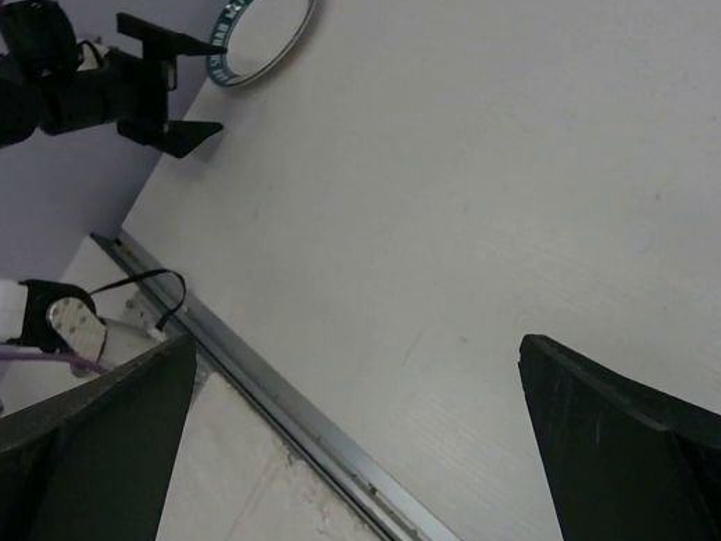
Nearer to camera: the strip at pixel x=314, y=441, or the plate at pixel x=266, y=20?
The strip.
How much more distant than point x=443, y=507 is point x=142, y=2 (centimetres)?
Roughly 33.7 cm.
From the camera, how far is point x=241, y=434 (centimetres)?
Roughly 50.3 cm.
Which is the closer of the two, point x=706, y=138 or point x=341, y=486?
Point x=706, y=138.
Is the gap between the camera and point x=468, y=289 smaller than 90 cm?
Yes.
